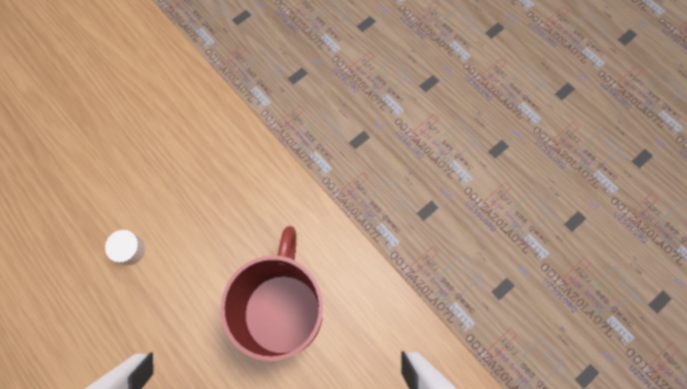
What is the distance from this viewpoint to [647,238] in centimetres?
120.7

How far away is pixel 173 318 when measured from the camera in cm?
45.8

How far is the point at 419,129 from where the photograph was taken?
1.27 meters

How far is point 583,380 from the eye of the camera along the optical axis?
3.596ft

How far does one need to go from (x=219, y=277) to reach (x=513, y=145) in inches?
39.42

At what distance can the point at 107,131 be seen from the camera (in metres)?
0.52

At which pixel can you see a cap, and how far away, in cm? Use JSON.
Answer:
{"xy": [125, 247], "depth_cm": 45.4}

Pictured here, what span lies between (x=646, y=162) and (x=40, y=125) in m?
1.36

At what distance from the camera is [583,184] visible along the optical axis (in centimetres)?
124.2

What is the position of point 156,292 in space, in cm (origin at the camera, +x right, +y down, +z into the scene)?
(-19.6, 10.2, 46.4)

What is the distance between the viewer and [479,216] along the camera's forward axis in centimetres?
120.2

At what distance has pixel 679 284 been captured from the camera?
1.18 metres

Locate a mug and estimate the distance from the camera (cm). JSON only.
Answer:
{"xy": [273, 305], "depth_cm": 46.3}

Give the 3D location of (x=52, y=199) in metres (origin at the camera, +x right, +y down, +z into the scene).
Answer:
(-0.325, 0.006, 0.488)
